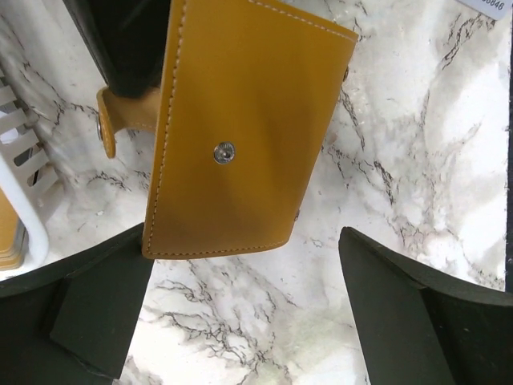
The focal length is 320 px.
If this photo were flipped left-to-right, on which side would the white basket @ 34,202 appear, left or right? right
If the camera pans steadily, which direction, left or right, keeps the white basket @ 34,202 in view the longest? left
